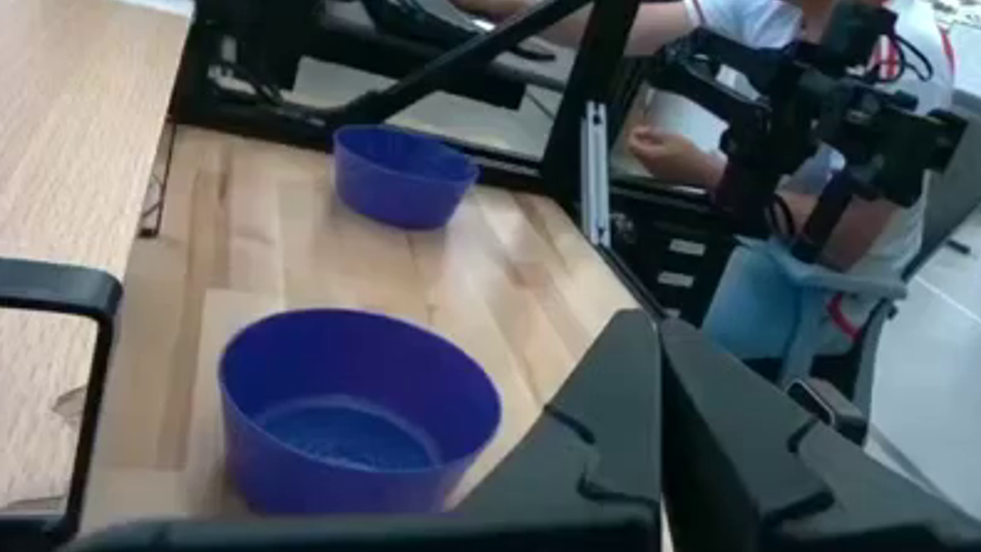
Robot, how far are your fingertips from the deep blue mini bowl at <361, 401>?

~25.1 centimetres

